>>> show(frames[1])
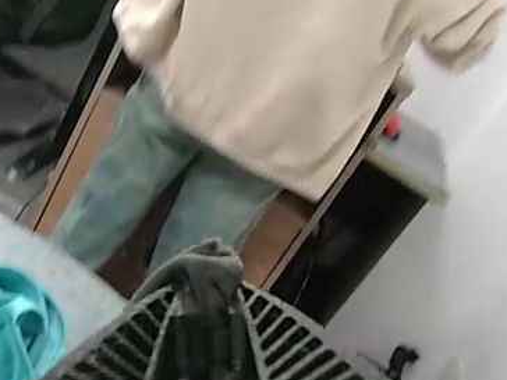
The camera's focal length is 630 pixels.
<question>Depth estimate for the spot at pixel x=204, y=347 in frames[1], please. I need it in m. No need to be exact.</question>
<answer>0.12</answer>
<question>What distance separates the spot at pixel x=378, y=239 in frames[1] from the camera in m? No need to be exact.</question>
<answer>1.81</answer>
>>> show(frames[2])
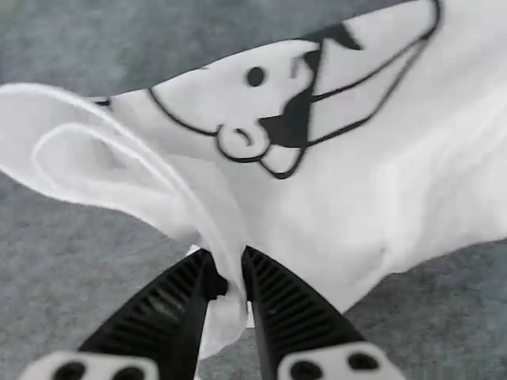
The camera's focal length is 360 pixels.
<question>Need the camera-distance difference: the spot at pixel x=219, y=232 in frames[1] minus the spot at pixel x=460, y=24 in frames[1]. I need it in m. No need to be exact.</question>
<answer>0.19</answer>
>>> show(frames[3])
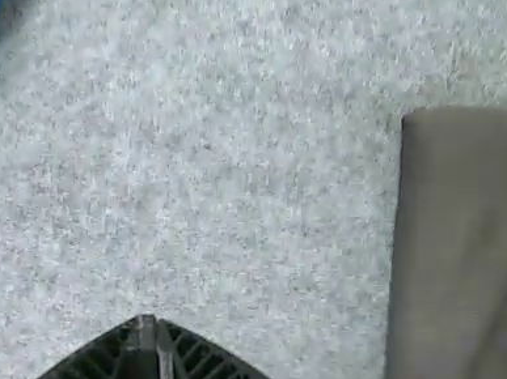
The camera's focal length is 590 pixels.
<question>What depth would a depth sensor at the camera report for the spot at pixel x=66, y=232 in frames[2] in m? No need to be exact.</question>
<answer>0.19</answer>
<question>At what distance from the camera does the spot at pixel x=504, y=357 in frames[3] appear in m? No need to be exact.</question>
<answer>0.24</answer>
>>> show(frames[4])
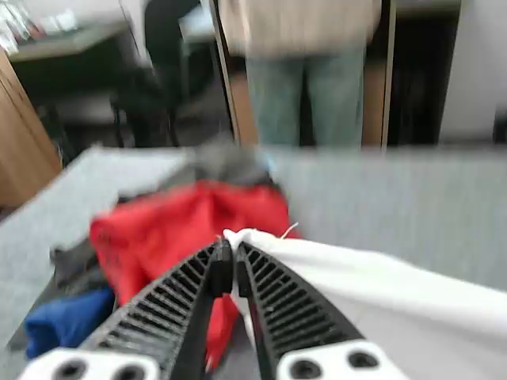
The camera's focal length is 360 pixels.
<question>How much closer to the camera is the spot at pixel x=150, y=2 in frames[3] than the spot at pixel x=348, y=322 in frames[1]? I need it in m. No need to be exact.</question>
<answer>1.77</answer>
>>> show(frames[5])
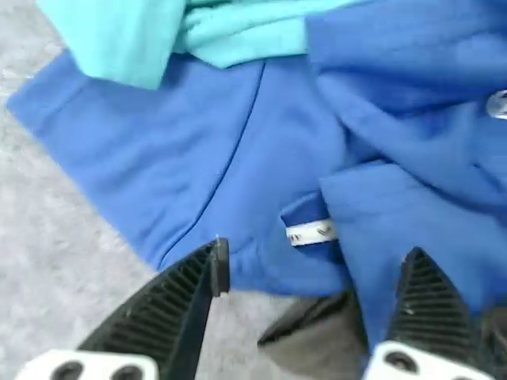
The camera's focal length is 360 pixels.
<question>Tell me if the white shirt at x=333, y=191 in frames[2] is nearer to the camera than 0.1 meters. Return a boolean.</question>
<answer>False</answer>
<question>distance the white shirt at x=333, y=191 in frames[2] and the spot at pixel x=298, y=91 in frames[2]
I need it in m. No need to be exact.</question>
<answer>0.05</answer>
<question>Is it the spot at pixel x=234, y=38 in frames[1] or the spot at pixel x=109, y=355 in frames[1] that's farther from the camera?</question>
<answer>spot at pixel x=234, y=38 in frames[1]</answer>
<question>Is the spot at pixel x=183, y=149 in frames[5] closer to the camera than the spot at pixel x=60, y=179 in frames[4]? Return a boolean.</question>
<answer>True</answer>
